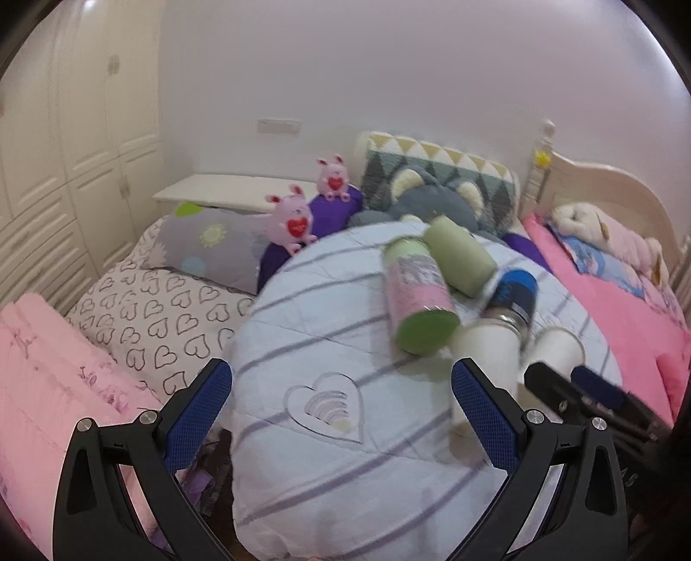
The 3D distance between the white cups at (x=488, y=345) and point (x=154, y=427) comes to 22.6 centimetres.
When point (x=508, y=123) and the white cups at (x=488, y=345) are compared by camera distance, the farther is point (x=508, y=123).
The range from the camera to point (x=144, y=402) is 41.3 centimetres.
